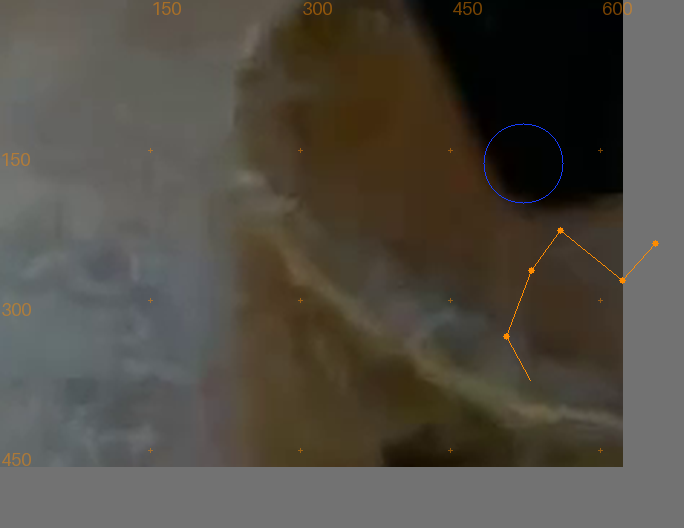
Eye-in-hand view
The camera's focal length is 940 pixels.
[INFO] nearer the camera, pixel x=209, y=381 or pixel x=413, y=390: pixel x=413, y=390
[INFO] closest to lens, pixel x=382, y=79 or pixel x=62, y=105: pixel x=382, y=79
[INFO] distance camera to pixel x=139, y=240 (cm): 24
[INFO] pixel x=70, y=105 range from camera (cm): 27
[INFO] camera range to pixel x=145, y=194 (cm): 25
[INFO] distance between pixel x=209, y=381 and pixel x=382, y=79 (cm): 10
